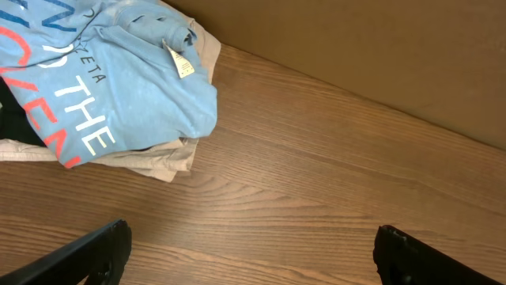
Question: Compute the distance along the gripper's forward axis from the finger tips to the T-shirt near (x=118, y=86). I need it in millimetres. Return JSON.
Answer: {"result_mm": 244}

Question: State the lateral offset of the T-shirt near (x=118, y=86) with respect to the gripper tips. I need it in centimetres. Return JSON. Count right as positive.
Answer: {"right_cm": -16.8}

